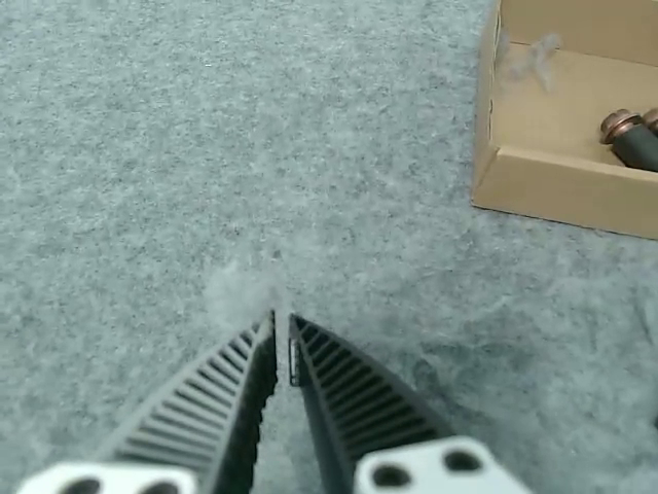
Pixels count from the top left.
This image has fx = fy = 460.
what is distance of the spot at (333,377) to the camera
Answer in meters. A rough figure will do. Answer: 0.10 m
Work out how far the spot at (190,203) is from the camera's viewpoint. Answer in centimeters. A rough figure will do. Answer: 23 cm
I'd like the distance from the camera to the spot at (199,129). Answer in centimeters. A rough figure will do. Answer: 26 cm
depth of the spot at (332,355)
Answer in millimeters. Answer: 112 mm
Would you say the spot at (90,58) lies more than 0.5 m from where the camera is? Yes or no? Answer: no
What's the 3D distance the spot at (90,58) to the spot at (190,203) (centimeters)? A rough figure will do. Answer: 15 cm
